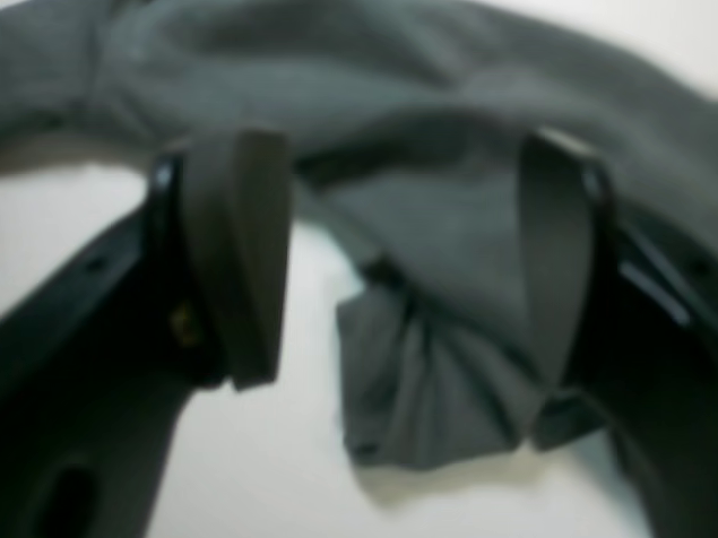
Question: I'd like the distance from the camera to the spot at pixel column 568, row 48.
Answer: 30.5 centimetres.

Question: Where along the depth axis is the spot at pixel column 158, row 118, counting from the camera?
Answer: Looks like 30.5 centimetres.

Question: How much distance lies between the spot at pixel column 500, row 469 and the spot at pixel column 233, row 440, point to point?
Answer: Close to 12.2 centimetres.

